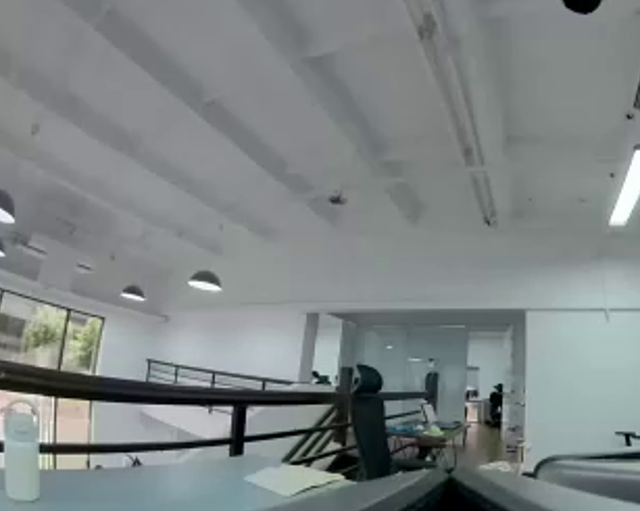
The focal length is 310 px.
Prompt: Guess how far the notebook at pixel (297,480) is from the lens. Don't use digits.
Response: ninety-three centimetres

Prompt: Is the surface at (284,195) less than 710 centimetres from the camera?
Response: yes

Prompt: What's the distance between the surface at (178,178) and the notebook at pixel (297,480)? Don't use digits.
Response: four hundred ninety-five centimetres

